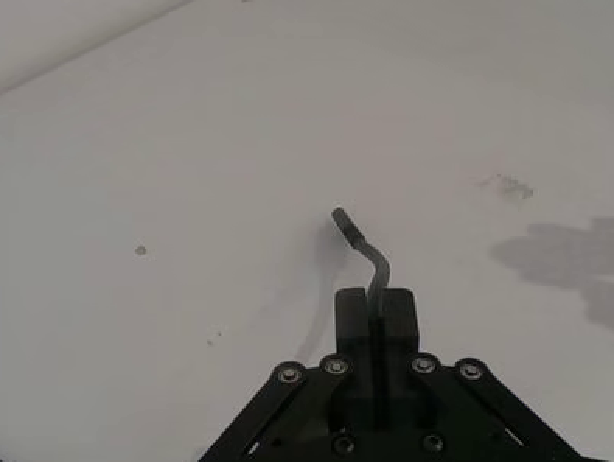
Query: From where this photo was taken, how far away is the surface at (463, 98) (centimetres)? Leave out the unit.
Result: 38.4
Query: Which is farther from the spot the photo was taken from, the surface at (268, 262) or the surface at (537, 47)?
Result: surface at (537, 47)
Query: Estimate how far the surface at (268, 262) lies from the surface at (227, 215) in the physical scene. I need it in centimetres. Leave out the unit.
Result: 4.2
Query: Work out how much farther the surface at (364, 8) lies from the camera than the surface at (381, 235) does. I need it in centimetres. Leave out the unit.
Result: 19.5
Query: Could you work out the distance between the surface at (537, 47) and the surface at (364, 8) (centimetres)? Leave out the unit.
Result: 14.3
